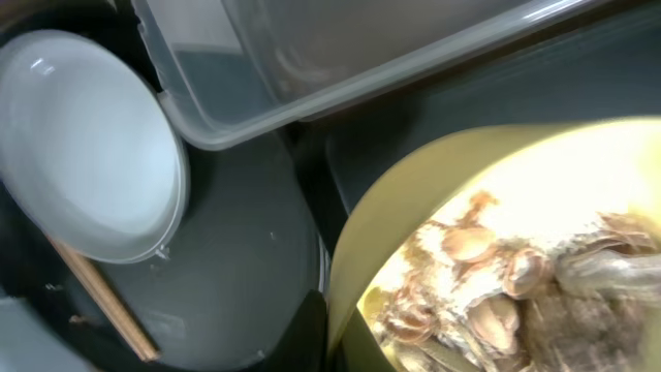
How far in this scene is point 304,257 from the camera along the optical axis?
10.58 inches

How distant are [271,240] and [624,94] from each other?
24.9cm

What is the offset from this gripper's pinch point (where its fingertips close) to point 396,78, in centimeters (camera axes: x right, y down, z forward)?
(4.2, -9.9, 10.7)

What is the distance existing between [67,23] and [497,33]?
11.51 inches

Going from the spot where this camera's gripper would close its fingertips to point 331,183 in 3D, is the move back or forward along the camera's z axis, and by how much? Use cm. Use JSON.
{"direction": "forward", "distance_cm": 14.8}

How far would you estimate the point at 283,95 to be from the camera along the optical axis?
219mm

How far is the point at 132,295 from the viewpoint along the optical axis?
326 mm

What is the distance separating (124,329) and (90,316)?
0.047m

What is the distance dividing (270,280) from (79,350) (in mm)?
243

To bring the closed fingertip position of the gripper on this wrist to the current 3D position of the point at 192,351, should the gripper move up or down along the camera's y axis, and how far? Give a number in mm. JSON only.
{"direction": "down", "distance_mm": 131}

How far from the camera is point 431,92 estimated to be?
209 mm

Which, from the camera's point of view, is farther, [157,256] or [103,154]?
[157,256]

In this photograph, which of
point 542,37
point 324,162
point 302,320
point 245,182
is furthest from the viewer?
point 245,182

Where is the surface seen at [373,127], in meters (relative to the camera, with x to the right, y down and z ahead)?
(0.031, -0.039, 0.227)

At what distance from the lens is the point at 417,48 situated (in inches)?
8.09

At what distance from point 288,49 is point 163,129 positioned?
11.7cm

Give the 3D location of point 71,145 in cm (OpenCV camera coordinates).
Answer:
(-22.0, -3.4, 28.5)

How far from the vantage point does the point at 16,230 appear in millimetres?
338

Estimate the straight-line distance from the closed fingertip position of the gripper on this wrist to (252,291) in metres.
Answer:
0.215

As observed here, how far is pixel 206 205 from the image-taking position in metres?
0.275

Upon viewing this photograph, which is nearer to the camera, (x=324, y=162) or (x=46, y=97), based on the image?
(x=324, y=162)

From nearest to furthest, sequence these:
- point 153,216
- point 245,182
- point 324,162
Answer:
point 324,162 < point 245,182 < point 153,216

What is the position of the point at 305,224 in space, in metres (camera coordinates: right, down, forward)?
(-0.017, 0.031, 0.260)

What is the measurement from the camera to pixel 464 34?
194 millimetres

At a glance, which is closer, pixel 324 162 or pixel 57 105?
pixel 324 162

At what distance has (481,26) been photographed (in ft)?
0.627

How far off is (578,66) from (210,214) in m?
0.272
